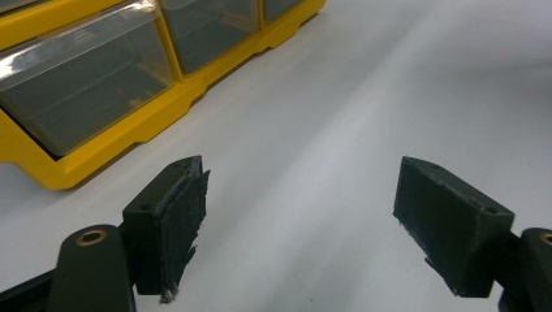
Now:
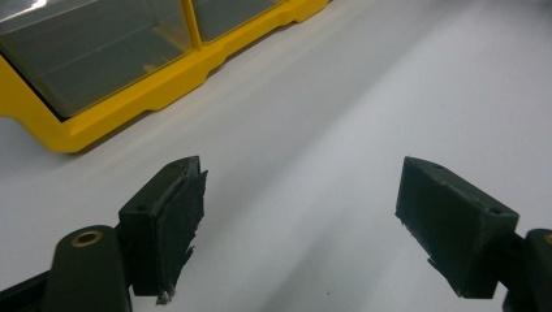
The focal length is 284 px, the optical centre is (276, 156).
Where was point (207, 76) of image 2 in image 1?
[190, 105]
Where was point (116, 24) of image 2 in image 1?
[103, 67]
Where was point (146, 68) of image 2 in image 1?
[132, 103]
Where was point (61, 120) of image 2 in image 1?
[55, 159]
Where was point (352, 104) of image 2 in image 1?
[326, 121]
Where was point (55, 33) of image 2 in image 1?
[47, 81]
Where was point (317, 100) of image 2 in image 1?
[294, 120]
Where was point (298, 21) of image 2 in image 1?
[272, 47]
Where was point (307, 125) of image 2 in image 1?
[287, 144]
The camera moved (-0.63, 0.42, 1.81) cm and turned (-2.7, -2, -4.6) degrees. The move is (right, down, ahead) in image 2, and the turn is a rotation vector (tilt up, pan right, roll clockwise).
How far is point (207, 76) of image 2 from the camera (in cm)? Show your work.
Same point in image 1: (190, 105)
Lens distortion: small
With the camera's turn undone = (190, 105) rotated by (2.7, 2, 4.6) degrees = (205, 85)
Shift in y = 85 − 76 = 9 px, too small to triangulate
Depth ≈ 26.9 cm
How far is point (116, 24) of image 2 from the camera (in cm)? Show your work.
Same point in image 1: (103, 67)
Lens distortion: small
With the camera's turn undone = (103, 67) rotated by (2.7, 2, 4.6) degrees = (122, 41)
Shift in y = 41 − 24 = 17 px
Pixels from centre = 41 − 156 = -115 px
Depth = (focal length × move down − pixels from centre × move ahead) ÷ shift = (284 × 0.42 − (-115) × 1.81) ÷ 17 = (119.28 − (-208.15)) ÷ 17 = 327.43 ÷ 17 = 19.3 cm
